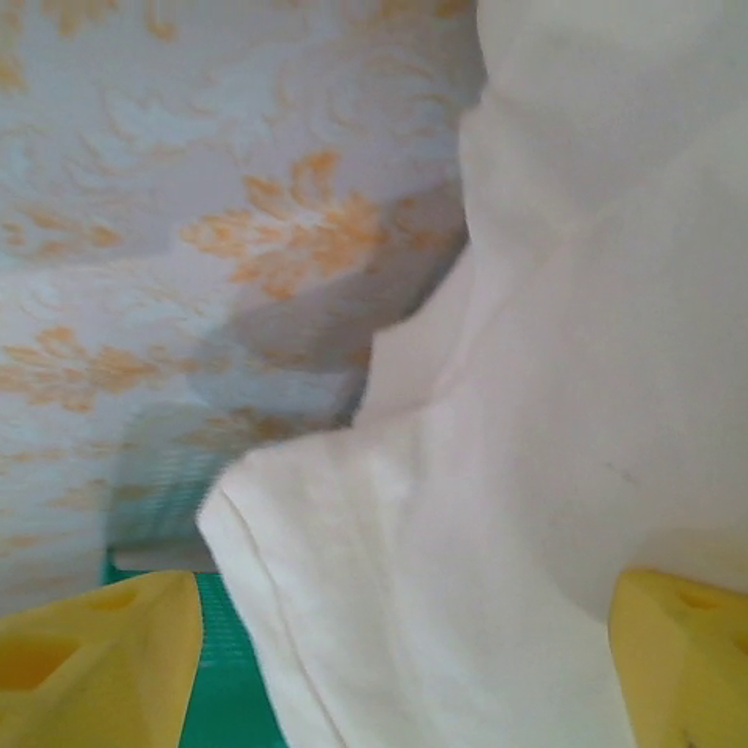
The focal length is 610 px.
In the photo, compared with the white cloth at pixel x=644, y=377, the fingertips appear lower.
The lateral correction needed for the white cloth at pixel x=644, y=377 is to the right.
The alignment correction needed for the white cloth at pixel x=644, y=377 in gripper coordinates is 3.7 centimetres right and 3.0 centimetres up.
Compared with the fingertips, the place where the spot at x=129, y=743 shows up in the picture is lower.
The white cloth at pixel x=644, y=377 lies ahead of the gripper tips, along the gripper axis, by 1.6 centimetres.
